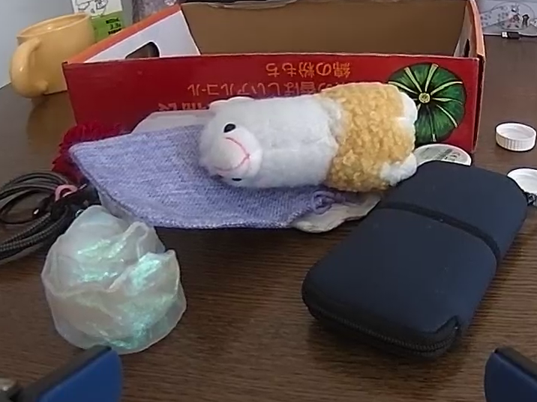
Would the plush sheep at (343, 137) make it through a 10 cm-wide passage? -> Yes
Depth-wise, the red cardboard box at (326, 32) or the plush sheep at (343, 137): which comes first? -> The plush sheep
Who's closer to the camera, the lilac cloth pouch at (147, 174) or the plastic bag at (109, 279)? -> The plastic bag
